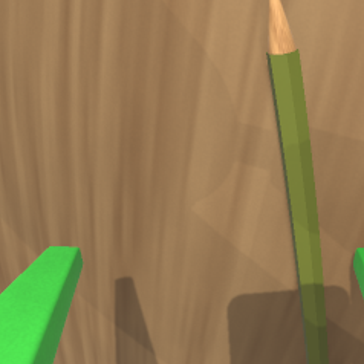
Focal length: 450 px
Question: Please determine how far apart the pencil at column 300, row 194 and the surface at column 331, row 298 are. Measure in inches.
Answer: I'd say 1.6 inches.

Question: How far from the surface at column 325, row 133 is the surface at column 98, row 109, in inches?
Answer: Close to 2.6 inches.

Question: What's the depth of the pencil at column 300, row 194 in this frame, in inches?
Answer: 4.1 inches, roughly.

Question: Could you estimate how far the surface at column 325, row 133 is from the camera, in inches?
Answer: The depth is 4.0 inches.

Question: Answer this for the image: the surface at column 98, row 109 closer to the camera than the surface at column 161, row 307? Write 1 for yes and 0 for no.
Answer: 1

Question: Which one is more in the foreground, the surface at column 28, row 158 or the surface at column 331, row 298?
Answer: Should be the surface at column 331, row 298.

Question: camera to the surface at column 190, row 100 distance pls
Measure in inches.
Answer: Around 4.5 inches.

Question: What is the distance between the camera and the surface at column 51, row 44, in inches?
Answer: It's 5.0 inches away.

